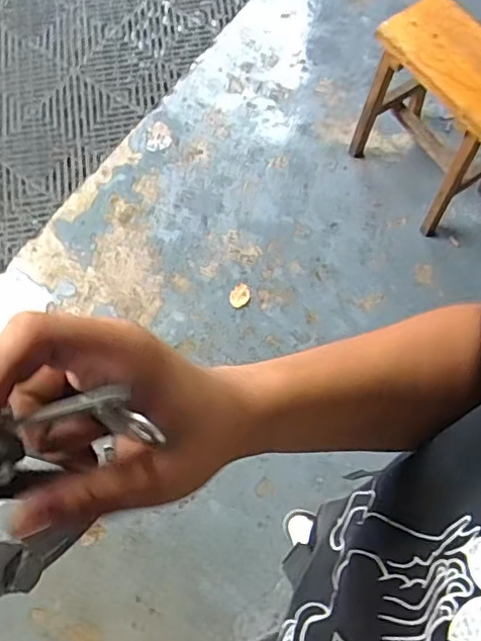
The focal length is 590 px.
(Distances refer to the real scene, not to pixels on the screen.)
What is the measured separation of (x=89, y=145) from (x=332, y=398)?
1.930 m

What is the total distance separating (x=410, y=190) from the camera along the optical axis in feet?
6.225

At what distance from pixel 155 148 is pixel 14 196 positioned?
487 millimetres

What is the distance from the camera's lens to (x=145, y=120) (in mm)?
2066

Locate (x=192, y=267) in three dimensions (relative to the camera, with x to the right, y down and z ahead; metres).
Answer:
(-0.144, -0.157, 1.798)

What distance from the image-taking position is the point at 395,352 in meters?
0.379

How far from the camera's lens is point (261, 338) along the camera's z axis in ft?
5.601

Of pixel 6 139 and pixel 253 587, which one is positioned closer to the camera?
pixel 253 587

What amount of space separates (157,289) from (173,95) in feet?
2.500

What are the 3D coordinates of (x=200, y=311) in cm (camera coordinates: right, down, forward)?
(-11.6, -2.3, 174.1)

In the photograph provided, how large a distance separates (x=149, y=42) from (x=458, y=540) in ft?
7.513

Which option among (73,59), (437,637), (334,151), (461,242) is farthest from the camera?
(73,59)

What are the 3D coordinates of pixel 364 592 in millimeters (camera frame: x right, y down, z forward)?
(79, 173, 364)

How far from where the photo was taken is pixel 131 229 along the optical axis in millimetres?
1886

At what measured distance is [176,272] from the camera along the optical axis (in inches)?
70.98

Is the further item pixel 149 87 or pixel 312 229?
pixel 149 87

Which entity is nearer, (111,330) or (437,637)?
(111,330)

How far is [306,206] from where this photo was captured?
6.200ft

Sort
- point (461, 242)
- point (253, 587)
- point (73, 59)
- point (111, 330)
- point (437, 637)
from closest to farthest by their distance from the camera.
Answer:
point (111, 330), point (437, 637), point (253, 587), point (461, 242), point (73, 59)

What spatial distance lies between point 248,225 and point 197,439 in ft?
5.313

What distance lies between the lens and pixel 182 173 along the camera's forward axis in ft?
6.469

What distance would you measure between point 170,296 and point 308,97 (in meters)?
0.854

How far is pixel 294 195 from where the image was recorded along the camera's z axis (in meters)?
1.898
